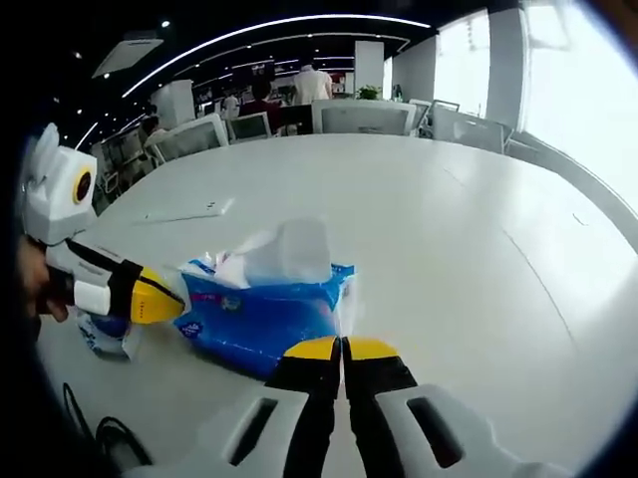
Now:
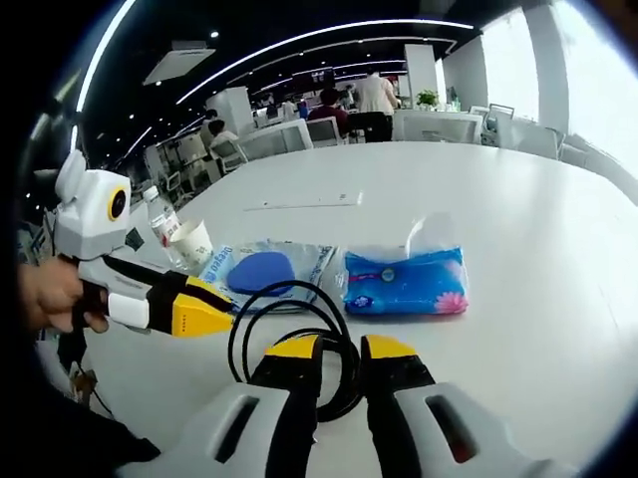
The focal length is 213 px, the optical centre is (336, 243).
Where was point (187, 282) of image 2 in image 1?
moved
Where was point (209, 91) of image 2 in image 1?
[155, 84]
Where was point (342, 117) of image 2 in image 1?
[274, 111]
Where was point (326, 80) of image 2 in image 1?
[266, 73]
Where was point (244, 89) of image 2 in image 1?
[189, 82]
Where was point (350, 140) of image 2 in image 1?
[281, 136]
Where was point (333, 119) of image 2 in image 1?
[264, 114]
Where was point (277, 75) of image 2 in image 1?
[223, 68]
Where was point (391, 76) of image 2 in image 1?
[338, 72]
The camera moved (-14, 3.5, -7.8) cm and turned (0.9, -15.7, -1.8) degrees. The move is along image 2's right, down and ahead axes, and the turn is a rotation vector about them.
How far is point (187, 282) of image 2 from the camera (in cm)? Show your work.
In image 1: it moved, so can't triangulate
Depth by eye ≈ 14.8 cm
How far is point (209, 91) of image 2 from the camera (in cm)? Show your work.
In image 1: (155, 84)
Lens distortion: too large to triangulate
Depth by eye ≈ 386.4 cm
